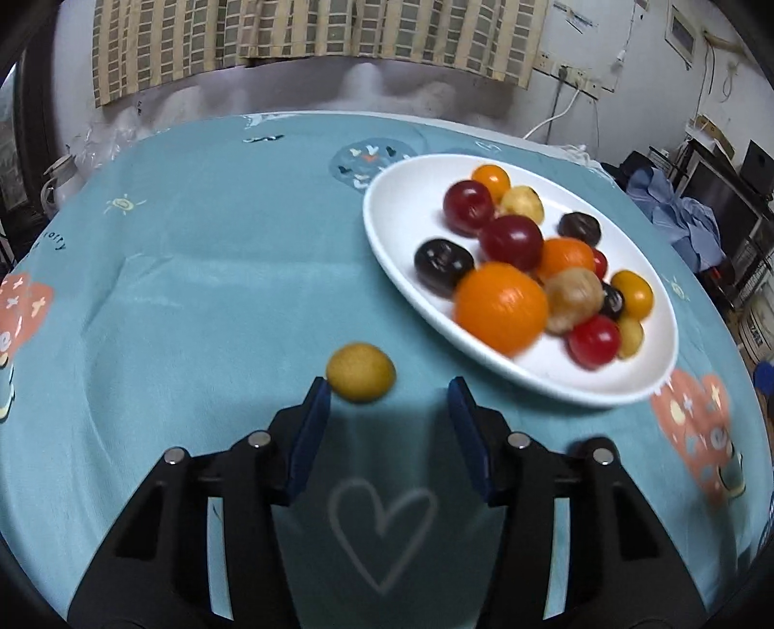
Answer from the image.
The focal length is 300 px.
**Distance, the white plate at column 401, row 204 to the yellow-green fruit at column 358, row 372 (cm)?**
13.6 centimetres.

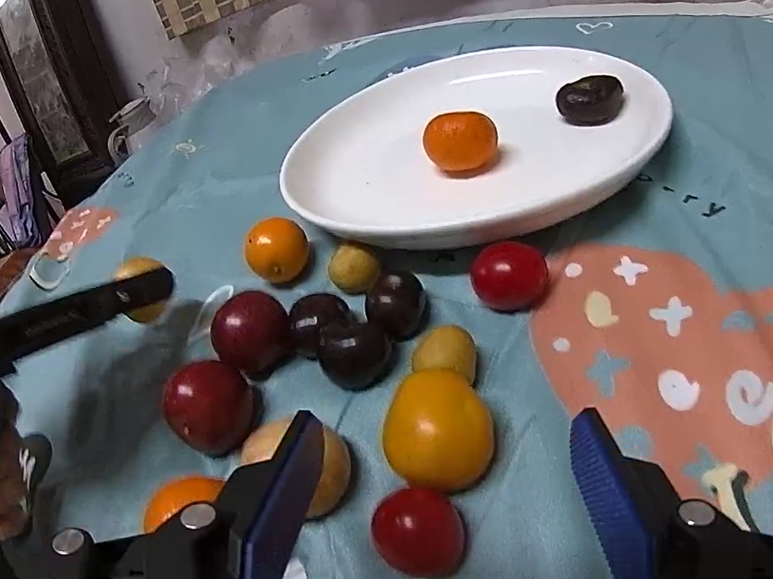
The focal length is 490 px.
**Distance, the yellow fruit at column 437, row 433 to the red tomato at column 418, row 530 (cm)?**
3.1 centimetres.

